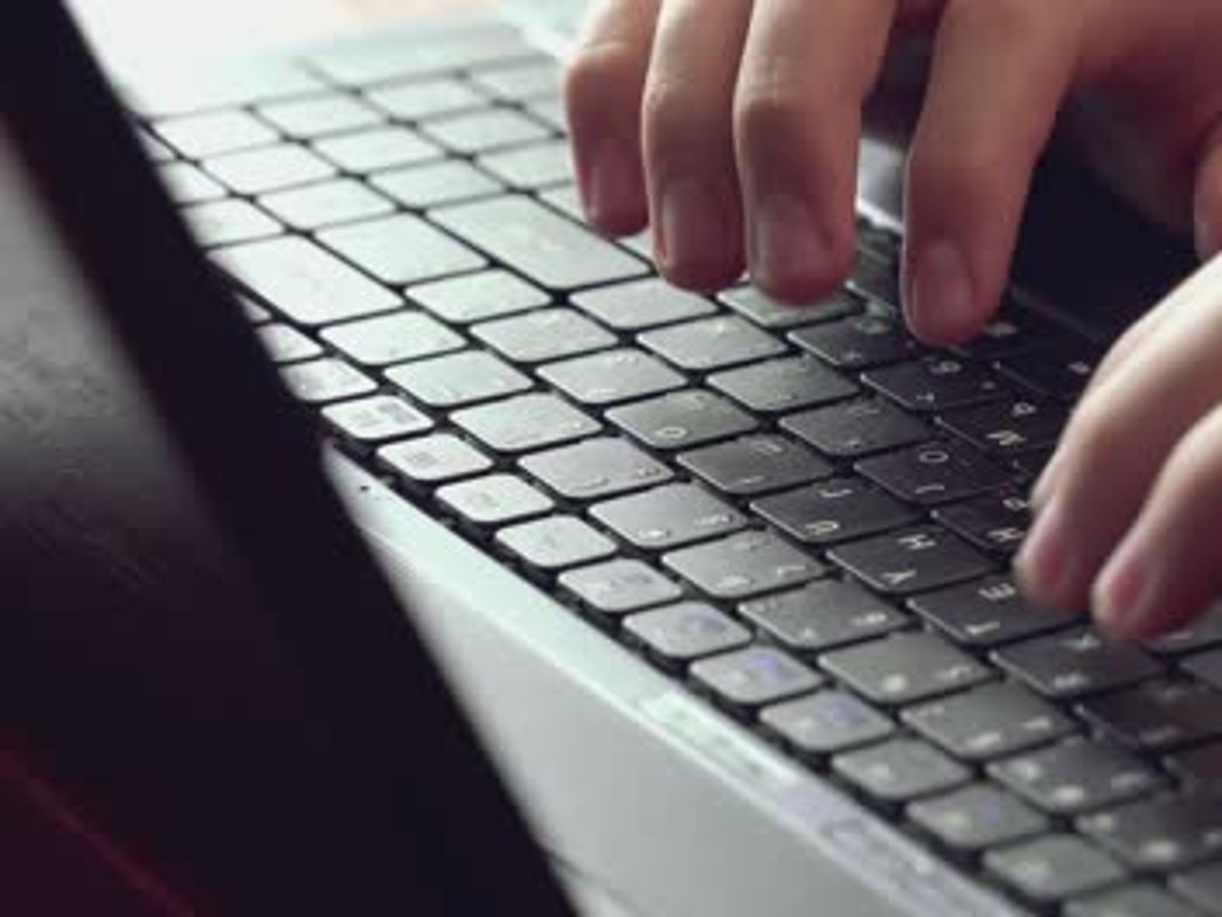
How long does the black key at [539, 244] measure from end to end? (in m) Along its longest axis, the black key at [539, 244] measures 0.034 meters.
